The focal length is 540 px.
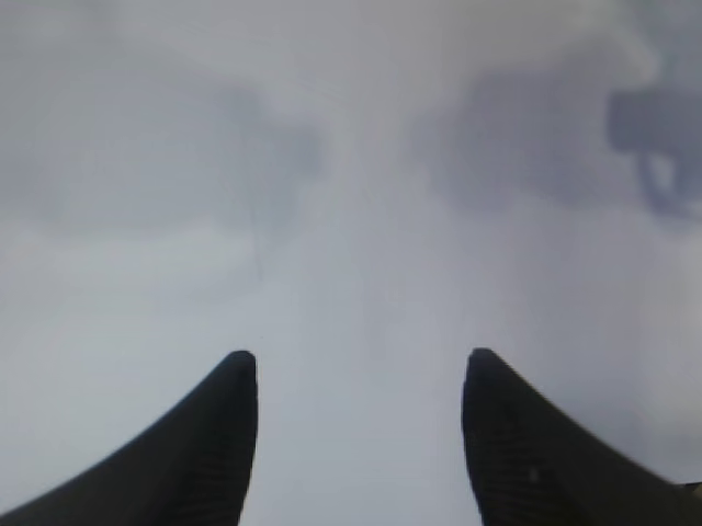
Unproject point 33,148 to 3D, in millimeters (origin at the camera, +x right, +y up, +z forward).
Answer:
(-135, 41, 231)

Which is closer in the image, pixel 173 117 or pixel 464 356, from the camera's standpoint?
pixel 173 117

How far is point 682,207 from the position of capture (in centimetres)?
26.3

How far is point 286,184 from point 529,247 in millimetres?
118

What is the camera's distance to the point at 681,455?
0.920 ft

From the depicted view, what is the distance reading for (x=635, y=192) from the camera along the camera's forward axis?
260 millimetres

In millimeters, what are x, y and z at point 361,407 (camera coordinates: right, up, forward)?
(5, -78, 260)

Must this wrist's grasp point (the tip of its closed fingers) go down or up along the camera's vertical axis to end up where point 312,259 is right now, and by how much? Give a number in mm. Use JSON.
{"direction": "up", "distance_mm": 25}

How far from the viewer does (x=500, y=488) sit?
0.10 metres

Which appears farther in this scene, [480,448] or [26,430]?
[26,430]

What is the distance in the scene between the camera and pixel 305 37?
236mm

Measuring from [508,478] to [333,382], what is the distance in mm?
170

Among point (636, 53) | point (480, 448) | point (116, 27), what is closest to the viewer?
point (480, 448)

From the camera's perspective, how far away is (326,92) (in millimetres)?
239

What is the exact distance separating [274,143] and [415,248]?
0.264 feet

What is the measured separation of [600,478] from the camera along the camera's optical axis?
7.2 centimetres

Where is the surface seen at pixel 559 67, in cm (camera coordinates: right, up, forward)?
(9.5, 8.1, 24.9)

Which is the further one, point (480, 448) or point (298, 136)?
point (298, 136)

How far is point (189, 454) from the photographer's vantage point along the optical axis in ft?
0.25

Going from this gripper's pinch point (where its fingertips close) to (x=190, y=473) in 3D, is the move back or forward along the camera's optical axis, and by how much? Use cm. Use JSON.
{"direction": "back", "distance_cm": 4.6}

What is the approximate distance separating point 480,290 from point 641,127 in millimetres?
107

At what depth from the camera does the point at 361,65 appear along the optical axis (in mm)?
239

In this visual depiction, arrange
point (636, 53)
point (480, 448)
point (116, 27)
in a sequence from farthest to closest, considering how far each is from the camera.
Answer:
1. point (636, 53)
2. point (116, 27)
3. point (480, 448)

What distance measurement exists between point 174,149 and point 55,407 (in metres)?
0.13

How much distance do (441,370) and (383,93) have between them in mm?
134

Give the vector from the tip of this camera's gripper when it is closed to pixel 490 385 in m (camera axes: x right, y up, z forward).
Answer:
(0.024, 0.006, -0.020)

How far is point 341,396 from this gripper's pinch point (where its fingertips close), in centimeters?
14.4
